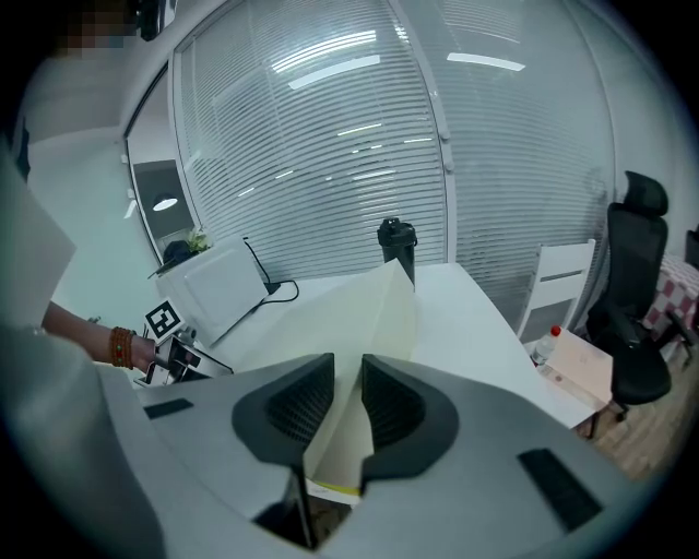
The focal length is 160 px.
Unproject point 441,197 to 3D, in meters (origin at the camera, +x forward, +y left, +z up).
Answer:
(0.459, -0.292, 0.252)

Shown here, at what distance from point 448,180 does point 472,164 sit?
0.101 m

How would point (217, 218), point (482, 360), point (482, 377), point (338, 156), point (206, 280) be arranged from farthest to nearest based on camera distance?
point (217, 218) → point (338, 156) → point (206, 280) → point (482, 360) → point (482, 377)

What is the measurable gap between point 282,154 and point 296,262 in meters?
0.416

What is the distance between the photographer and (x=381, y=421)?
78mm

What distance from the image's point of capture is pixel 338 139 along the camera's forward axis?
0.434 m

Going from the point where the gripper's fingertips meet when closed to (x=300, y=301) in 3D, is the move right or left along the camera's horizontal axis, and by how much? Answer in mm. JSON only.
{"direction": "left", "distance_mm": 156}

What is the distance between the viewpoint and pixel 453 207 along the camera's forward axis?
1.474ft

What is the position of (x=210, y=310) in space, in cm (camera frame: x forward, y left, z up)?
(38.3, 40.0, -10.0)

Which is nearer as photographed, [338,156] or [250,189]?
[338,156]

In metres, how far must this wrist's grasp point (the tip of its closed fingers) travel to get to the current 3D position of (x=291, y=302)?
0.471

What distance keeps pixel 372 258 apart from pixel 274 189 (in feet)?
1.477

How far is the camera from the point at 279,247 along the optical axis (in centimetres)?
64.9

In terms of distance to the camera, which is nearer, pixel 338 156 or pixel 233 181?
pixel 338 156

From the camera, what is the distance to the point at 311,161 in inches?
18.88

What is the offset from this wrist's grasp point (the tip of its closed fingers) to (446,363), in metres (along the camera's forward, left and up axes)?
(0.141, -0.176, -0.101)

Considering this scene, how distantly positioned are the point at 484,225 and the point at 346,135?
541 millimetres

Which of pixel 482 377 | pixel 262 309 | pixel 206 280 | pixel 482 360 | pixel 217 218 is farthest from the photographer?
pixel 217 218

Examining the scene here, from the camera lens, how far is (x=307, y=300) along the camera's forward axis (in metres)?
0.524

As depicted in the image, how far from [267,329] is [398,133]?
2.297ft

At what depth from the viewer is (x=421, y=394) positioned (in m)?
0.056

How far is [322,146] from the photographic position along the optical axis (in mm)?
452

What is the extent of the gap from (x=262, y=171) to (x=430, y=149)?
1.916 feet

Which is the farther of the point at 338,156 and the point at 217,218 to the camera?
the point at 217,218

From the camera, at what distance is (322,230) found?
58.9 centimetres

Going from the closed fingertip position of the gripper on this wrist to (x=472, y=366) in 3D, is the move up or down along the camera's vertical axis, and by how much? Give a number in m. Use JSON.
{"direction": "down", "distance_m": 0.103}

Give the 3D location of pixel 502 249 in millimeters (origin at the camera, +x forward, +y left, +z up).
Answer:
(480, -566, 98)
